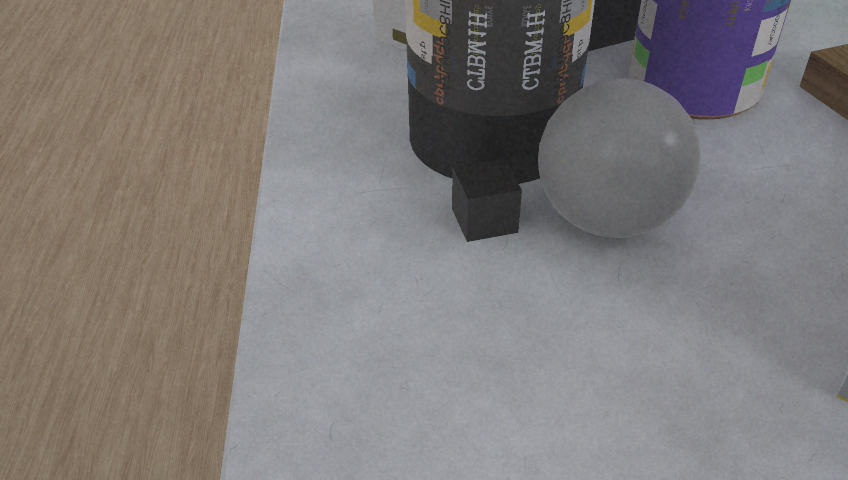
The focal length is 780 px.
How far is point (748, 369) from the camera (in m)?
0.296
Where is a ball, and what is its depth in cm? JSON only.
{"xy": [619, 158], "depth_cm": 30.8}
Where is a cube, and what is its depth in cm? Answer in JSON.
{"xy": [486, 199], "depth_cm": 34.0}
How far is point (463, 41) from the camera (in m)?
0.338
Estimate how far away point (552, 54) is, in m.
0.344
